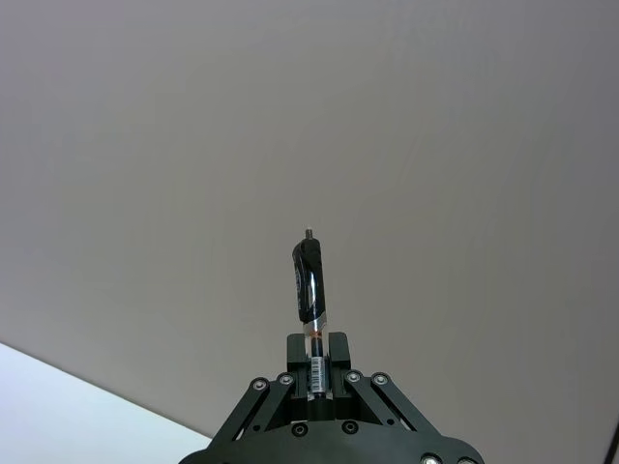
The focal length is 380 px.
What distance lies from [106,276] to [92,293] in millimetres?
29

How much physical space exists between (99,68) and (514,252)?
1.215 feet

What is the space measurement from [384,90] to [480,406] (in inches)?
9.27

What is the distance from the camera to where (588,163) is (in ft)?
0.749

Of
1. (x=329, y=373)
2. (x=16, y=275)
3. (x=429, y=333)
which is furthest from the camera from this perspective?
(x=16, y=275)

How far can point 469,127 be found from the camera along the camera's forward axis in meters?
0.247

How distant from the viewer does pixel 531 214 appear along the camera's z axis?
0.797 feet

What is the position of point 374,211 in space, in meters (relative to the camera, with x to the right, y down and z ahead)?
(0.048, -0.015, 0.277)

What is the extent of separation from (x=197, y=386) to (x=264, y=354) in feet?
0.276

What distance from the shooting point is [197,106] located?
311 mm

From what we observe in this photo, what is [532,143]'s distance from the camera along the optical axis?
237 mm

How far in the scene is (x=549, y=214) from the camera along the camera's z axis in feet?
0.785

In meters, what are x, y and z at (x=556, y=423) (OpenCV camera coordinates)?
(0.170, 0.131, 0.258)

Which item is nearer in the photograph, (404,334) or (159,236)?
(404,334)

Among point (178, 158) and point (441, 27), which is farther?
point (178, 158)

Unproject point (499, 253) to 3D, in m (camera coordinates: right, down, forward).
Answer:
(0.128, 0.014, 0.253)

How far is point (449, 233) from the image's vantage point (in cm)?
26.2

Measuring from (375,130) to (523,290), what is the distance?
0.482 feet

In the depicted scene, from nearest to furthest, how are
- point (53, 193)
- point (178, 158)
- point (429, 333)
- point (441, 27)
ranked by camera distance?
point (441, 27) → point (429, 333) → point (178, 158) → point (53, 193)

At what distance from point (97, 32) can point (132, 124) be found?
0.278 feet

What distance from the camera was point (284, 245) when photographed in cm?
30.5

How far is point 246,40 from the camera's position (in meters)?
0.288

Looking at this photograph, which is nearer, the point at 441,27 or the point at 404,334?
the point at 441,27
